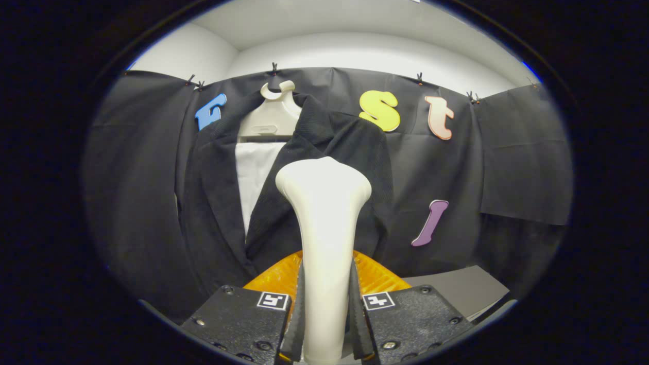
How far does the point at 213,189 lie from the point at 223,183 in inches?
0.89

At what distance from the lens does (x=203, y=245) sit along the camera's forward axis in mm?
225

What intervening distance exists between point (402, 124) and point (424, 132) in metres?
0.120

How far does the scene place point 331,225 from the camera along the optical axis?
118 mm

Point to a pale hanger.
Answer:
(271, 118)

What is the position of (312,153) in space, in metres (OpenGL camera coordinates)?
(-0.017, 0.047, -0.229)

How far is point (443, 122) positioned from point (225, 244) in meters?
1.006

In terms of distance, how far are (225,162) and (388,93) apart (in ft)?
2.628

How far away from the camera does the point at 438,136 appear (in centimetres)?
64.4

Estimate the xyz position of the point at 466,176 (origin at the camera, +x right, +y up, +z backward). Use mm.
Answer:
(757, 39, -641)

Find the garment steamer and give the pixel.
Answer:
(323, 223)

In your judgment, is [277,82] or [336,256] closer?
[336,256]

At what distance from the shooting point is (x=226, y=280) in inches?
8.94

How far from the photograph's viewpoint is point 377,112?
2.216ft

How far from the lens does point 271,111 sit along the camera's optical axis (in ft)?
0.874

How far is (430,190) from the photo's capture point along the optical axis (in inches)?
26.28

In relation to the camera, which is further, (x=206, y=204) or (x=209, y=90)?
(x=209, y=90)

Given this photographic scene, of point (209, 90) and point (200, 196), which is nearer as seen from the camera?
point (200, 196)

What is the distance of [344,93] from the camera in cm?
69.7
